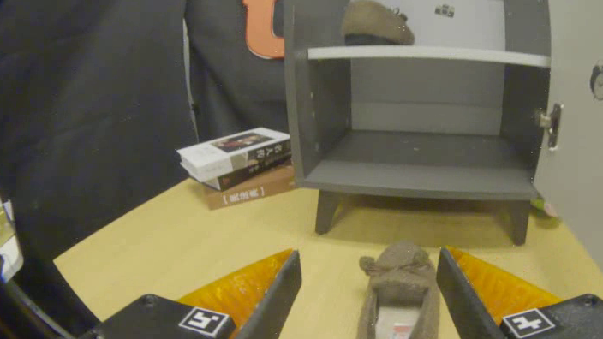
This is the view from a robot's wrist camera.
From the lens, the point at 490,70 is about 44 centimeters away.
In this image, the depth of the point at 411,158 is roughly 45 centimeters.
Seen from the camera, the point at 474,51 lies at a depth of 27 centimeters.
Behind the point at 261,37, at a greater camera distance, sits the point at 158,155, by 14 centimeters.
